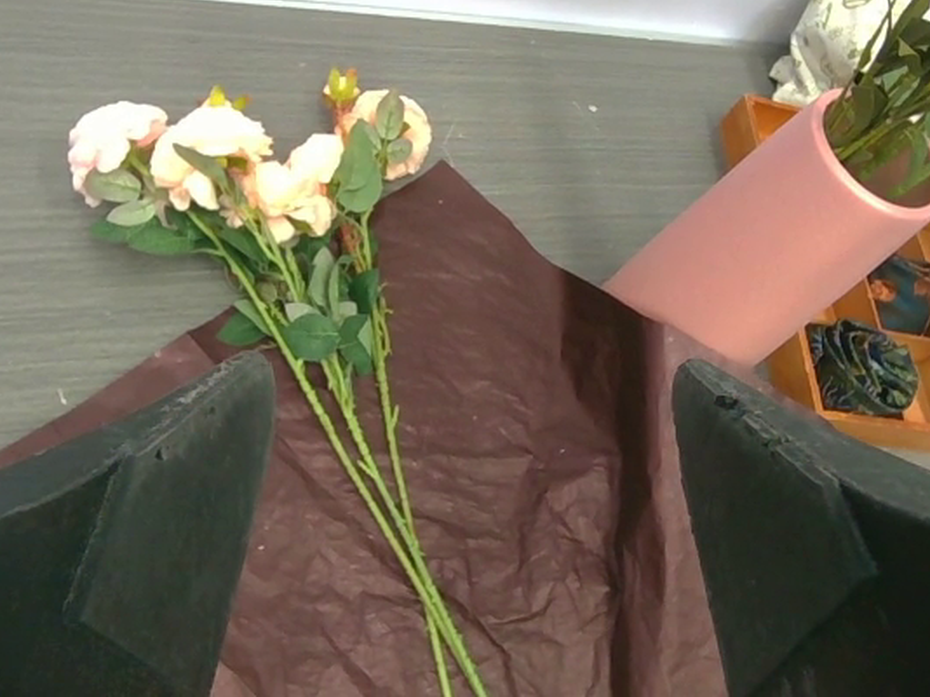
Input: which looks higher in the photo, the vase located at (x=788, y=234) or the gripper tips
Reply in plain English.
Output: In the photo, the vase located at (x=788, y=234) appears higher than the gripper tips.
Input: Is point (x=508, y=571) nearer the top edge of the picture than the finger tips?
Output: No.
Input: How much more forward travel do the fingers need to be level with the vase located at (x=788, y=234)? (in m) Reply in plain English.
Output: Counting only the direction the gripper points, the vase located at (x=788, y=234) is ahead of the jaw tips by 0.205 metres.
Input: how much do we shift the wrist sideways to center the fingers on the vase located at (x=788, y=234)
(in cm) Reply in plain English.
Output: For the fingers to line up with the vase located at (x=788, y=234), the hand should shift 17.1 centimetres to the right.
